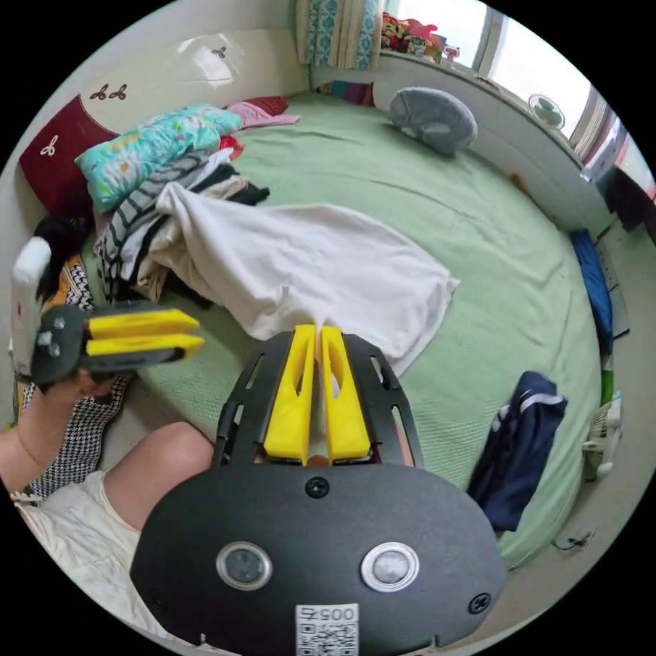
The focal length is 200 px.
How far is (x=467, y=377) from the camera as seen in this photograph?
29.4 cm

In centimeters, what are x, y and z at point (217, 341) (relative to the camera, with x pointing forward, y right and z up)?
(30.8, -18.5, -2.2)

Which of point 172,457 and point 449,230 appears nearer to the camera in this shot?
point 172,457

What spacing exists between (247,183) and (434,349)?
516mm

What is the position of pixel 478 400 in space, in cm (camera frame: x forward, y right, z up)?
(27.9, 26.2, -12.3)

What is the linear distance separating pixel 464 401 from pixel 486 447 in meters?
0.101

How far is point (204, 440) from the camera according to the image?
0.269 metres

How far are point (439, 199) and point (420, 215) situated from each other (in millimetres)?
150

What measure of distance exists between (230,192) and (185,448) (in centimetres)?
49.2

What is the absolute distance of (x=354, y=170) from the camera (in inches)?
18.37

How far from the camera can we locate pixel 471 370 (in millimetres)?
298

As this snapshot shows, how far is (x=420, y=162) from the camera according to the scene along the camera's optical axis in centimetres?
55.7

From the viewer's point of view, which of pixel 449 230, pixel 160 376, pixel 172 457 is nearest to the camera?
pixel 172 457

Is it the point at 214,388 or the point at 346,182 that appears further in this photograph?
the point at 346,182

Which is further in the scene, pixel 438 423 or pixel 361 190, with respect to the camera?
pixel 361 190

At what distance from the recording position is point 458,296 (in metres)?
0.352

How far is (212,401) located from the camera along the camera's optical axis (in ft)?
0.917

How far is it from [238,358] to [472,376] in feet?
1.297

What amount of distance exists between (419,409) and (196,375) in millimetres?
366

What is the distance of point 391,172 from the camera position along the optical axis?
485 millimetres

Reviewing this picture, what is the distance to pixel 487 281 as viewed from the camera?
14.45 inches

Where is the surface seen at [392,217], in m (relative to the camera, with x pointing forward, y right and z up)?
(0.403, 0.145, 0.249)

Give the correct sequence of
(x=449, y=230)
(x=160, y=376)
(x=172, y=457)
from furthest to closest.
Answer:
(x=449, y=230), (x=160, y=376), (x=172, y=457)
